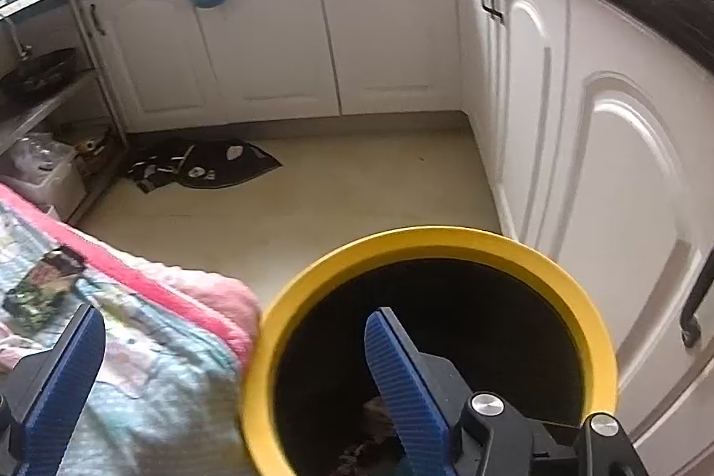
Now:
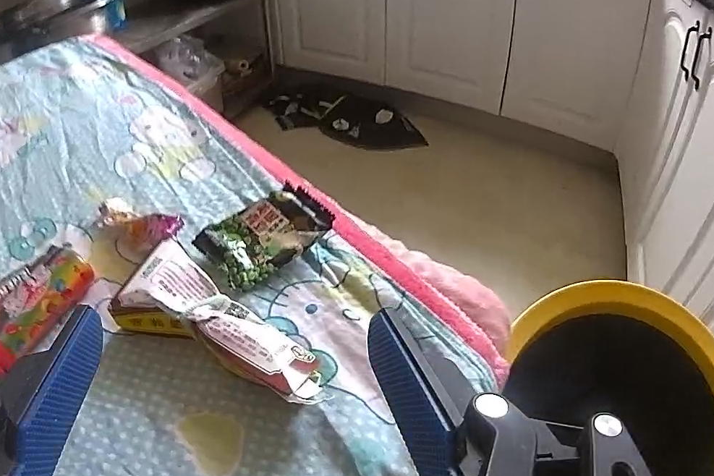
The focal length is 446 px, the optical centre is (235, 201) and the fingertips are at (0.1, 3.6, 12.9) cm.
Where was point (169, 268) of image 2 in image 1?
out of view
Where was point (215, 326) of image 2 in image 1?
[6, 357]
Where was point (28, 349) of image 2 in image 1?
out of view
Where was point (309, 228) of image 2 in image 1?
[72, 272]
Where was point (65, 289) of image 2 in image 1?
out of view
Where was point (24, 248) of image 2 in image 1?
out of view
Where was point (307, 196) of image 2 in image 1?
[71, 248]
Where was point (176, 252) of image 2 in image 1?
out of view
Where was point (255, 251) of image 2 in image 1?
[40, 300]
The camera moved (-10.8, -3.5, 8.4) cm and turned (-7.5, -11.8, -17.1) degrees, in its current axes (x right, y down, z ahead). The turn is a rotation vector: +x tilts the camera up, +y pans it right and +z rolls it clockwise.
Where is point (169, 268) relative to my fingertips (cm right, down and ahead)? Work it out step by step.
In image 1: out of view, so can't triangulate
Depth ≈ 23.6 cm
Right of the camera = (x - centre x) × depth / focal length = (169 - 235) × 23.6 / 446 = -3.5 cm
Down from the camera = (y - centre y) × depth / focal length = (268 - 201) × 23.6 / 446 = 3.5 cm
From the fingertips = (right, down, depth) - fingertips = (-3.5, 3.5, 23.6) - (0.1, 3.6, 12.9) = (-3.6, -0.1, 10.7) cm
Between the fingers? no
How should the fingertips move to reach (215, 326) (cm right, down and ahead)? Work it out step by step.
In image 1: (6, 357)
Lens distortion: too large to triangulate
Depth ≈ 20.8 cm
Right of the camera ≈ -0.9 cm
Down from the camera ≈ 6.0 cm
From the fingertips = (right, down, depth) - fingertips = (-0.9, 6.0, 20.8) - (0.1, 3.6, 12.9) = (-1.0, 2.4, 7.9) cm
Between the fingers? no
